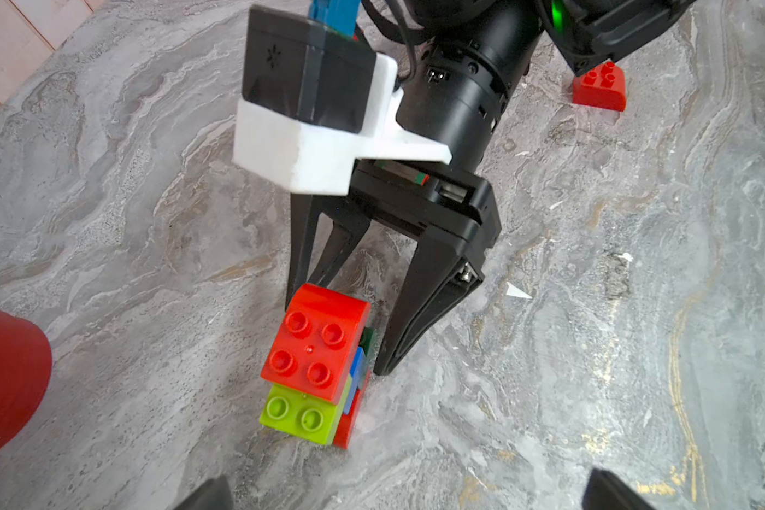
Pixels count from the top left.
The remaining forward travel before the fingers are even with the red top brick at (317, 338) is 6.6 cm.
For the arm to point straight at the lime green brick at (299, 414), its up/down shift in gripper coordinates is 3.2 cm down.
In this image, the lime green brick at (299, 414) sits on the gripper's left.
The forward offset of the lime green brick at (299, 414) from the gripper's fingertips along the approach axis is 5.5 cm.
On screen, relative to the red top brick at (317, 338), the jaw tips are lower.
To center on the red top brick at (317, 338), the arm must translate left.
